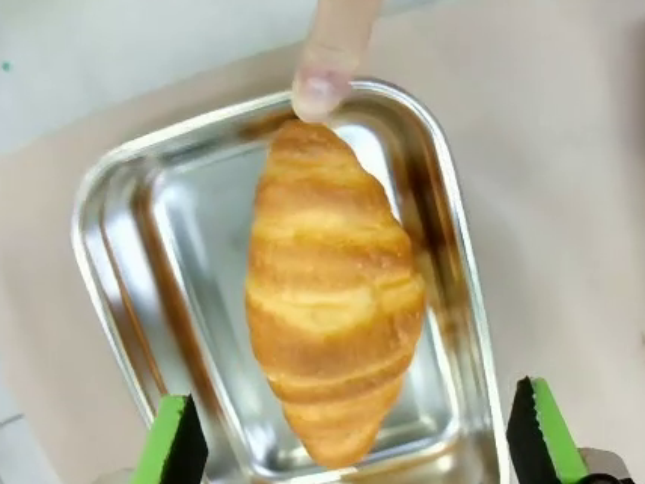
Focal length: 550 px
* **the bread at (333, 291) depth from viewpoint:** 18cm.
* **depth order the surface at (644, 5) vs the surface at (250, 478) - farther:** The surface at (250, 478).
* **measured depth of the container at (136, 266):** 20cm.
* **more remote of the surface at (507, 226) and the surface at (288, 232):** The surface at (507, 226).
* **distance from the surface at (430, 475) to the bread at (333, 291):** 11cm.
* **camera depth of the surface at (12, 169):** 22cm.
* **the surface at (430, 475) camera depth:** 23cm.
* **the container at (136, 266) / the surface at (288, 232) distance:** 6cm.
